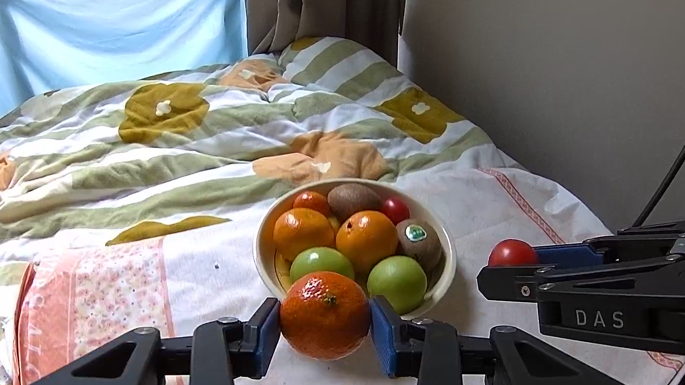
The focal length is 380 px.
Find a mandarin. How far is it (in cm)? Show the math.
Location: (325, 308)
Edge pixels: (325, 271), (325, 360)
Span in pixels = 360 - 271 = 89 px
Actual span ≈ 3.4 cm
Depth = focal length · actual span / span in pixels = 380 · 3.4 / 89 = 14.5 cm
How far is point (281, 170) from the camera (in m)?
0.781
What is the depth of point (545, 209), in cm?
47.1
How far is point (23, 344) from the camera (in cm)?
27.6
